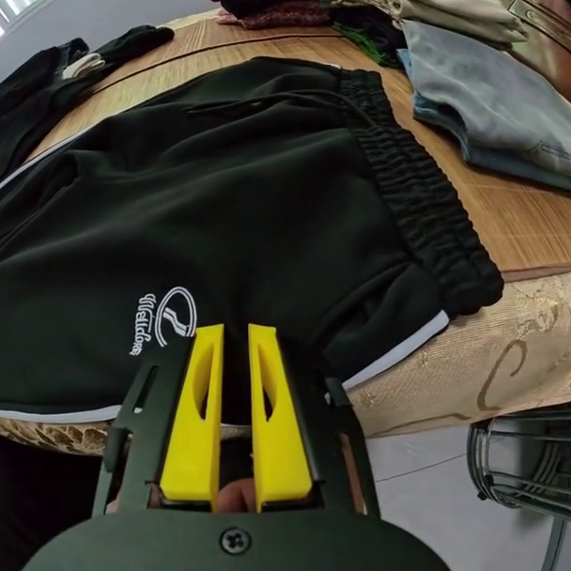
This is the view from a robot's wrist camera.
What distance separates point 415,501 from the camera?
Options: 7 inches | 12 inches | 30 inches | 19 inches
19 inches
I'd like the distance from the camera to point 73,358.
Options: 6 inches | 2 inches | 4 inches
6 inches
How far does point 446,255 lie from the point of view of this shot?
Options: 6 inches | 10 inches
6 inches
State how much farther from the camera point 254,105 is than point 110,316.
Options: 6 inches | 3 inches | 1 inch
3 inches
